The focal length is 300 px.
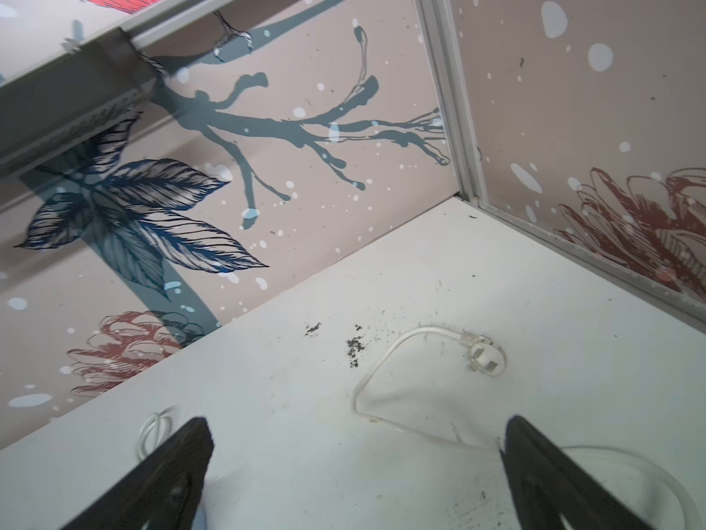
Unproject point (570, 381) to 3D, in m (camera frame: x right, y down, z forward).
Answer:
(0.191, 0.096, 0.259)

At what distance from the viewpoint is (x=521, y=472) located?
0.084m

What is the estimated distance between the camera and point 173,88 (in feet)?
1.456

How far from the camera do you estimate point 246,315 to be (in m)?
0.575

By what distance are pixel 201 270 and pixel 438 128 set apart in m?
0.511

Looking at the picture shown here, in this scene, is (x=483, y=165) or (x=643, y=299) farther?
(x=483, y=165)

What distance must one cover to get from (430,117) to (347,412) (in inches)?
19.07

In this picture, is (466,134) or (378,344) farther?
(466,134)

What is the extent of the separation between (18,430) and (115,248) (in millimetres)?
418

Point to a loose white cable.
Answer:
(374, 367)

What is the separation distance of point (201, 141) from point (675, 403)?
2.033 ft

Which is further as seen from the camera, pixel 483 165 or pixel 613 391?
pixel 483 165

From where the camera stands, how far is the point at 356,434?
12.08 inches

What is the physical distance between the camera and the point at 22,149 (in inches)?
12.02

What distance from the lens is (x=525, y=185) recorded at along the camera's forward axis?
464 millimetres

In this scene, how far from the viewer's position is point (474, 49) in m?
0.424

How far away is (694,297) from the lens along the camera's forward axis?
304 mm

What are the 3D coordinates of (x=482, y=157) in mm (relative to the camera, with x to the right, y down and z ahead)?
(239, -187, 543)
